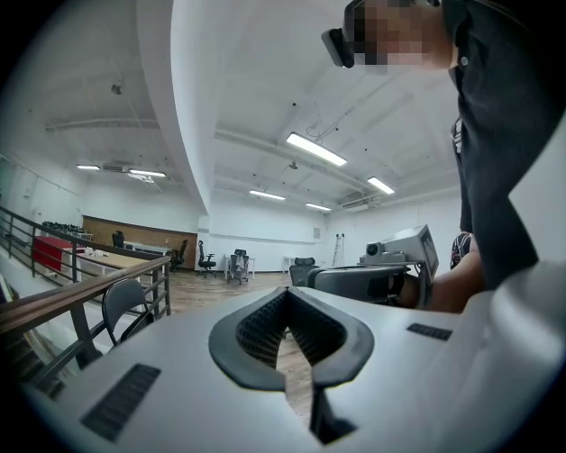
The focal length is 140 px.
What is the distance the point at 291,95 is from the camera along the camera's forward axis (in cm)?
170.6

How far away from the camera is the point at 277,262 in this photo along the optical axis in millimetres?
5782

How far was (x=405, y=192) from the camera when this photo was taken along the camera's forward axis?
3519mm

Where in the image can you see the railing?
[86, 287]

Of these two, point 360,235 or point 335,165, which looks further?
point 360,235

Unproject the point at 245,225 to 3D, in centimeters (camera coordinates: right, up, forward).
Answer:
(-148.2, 3.3, 528.6)

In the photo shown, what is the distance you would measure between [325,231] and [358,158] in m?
4.338

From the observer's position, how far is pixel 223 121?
219.6cm

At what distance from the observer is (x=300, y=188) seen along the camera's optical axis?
501.0 cm

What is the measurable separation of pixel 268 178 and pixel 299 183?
1.096 m

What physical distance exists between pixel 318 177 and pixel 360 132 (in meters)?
1.982

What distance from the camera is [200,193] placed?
2.486 m

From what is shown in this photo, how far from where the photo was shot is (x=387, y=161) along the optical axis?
296.5 centimetres

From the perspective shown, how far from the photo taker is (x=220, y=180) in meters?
4.298

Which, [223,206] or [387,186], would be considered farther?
[223,206]

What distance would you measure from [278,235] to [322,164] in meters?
3.476

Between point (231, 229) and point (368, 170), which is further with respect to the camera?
point (231, 229)

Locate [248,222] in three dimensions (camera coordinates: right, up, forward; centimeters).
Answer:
(-138.6, 14.2, 533.7)
